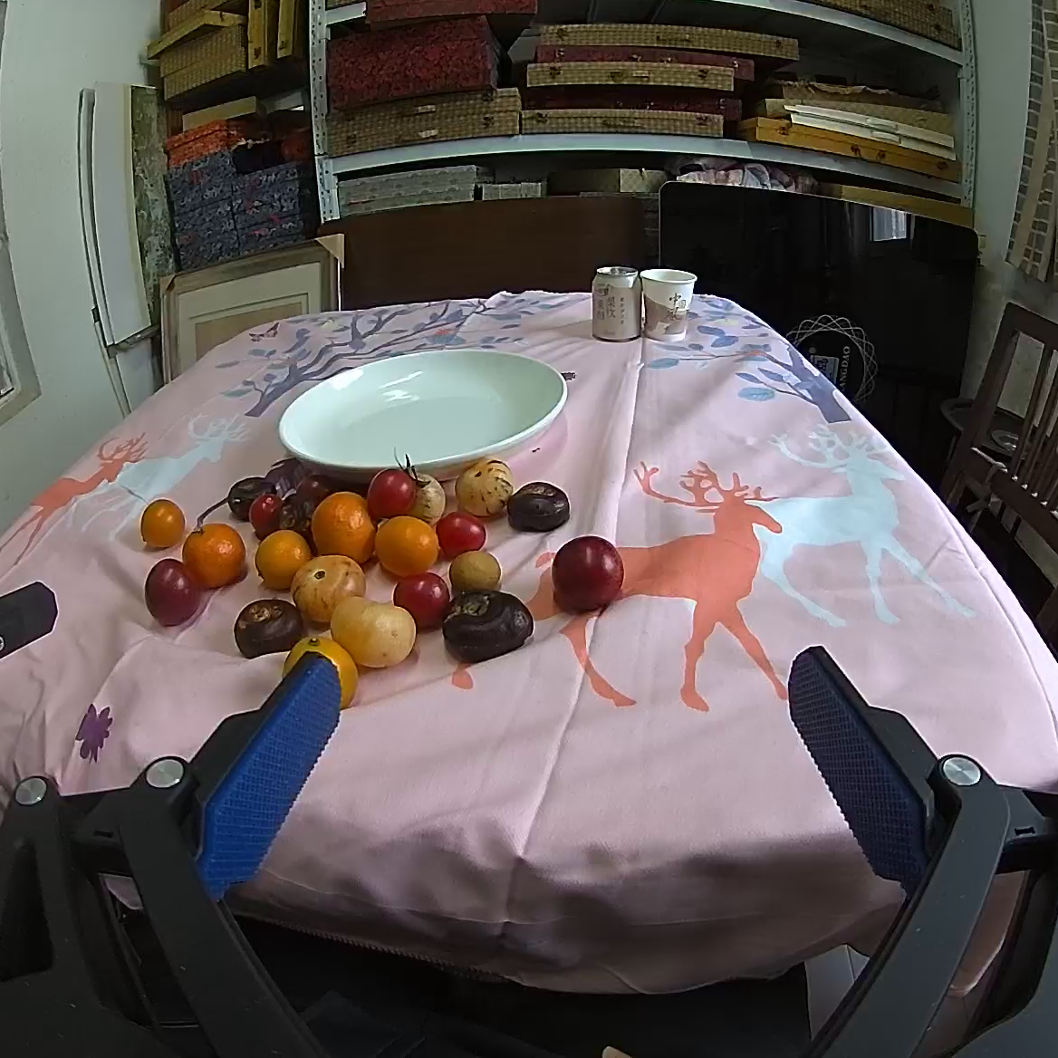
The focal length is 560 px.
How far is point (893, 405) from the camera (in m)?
1.42
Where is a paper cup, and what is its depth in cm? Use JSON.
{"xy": [667, 287], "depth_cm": 64.9}
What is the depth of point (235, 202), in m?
1.33
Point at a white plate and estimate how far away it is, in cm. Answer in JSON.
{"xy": [440, 409], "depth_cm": 51.2}
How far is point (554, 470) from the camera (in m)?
0.43
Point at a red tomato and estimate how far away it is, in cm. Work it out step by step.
Pixel: (420, 593)
Endpoints: (404, 577), (443, 617)
Span in pixels = √((443 - 404)² + (617 - 577)²) = 56 px
Real span ≈ 3.0 cm
Distance from the camera = focal length × real span / span in pixels = 560 × 3.0 / 56 = 30.0 cm
